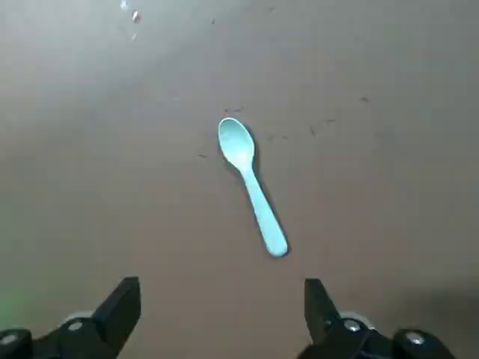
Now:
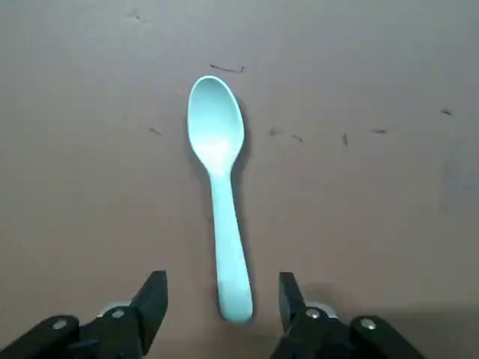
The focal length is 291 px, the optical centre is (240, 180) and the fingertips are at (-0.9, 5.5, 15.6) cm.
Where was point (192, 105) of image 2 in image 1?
[221, 135]
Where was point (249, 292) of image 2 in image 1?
[282, 233]
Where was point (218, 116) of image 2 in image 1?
[237, 138]
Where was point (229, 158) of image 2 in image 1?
[249, 160]
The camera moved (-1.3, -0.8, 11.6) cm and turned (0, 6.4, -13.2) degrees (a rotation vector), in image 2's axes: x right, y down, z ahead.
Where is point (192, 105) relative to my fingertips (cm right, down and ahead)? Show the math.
In image 1: (221, 135)
Lens distortion: small
Without the rotation = (221, 135) rotated by (0, -6.4, 13.2) degrees = (199, 128)
Disparity in y = 128 - 105 = 23 px
Pixels from centre = 128 - 180 = -52 px
Depth = (focal length * move down - pixels from centre * move ahead) / disparity = (291 * (-0.8) - (-52) * 11.6) / 23 = (-232.8 - (-603.2)) / 23 = 370.4 / 23 = 16.1 cm
Right of the camera = (x - centre x) * depth / focal length = (192 - 240) * 16.1 / 291 = -2.7 cm
Down from the camera = (y - centre y) * depth / focal length = (105 - 180) * 16.1 / 291 = -4.1 cm
Offset = (right, down, depth) - fingertips = (-2.7, -4.1, 16.1) - (-0.9, 5.5, 15.6) = (-1.8, -9.6, 0.5) cm
Would the fingertips close on that exact spot? no
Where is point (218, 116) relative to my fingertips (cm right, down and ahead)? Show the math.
In image 1: (237, 138)
Lens distortion: small
Without the rotation = (237, 138) rotated by (0, -6.4, 13.2) degrees = (214, 134)
Disparity in y = 134 - 116 = 18 px
Pixels from centre = 134 - 180 = -46 px
Depth = (focal length * move down - pixels from centre * move ahead) / disparity = (291 * (-0.8) - (-46) * 11.6) / 18 = (-232.8 - (-533.6)) / 18 = 300.8 / 18 = 16.7 cm
Right of the camera = (x - centre x) * depth / focal length = (218 - 240) * 16.7 / 291 = -1.3 cm
Down from the camera = (y - centre y) * depth / focal length = (116 - 180) * 16.7 / 291 = -3.7 cm
Offset = (right, down, depth) - fingertips = (-1.3, -3.7, 16.7) - (-0.9, 5.5, 15.6) = (-0.4, -9.2, 1.1) cm
Would the fingertips close on that exact spot? no
